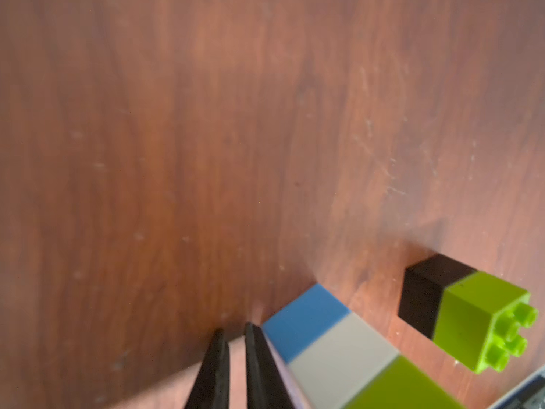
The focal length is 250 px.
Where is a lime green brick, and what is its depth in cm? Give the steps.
Pixel: (484, 308)
Endpoints: (465, 365), (501, 279)
Apparent size = sqrt((501 - 465)**2 + (365 - 279)**2) = 93 px
Actual size ~ 4.3 cm
Distance = focal length * actual size / apparent size = 250 * 4.3 / 93 = 11.6 cm
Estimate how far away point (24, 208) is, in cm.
6.2
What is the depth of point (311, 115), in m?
0.088
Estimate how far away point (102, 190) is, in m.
0.068
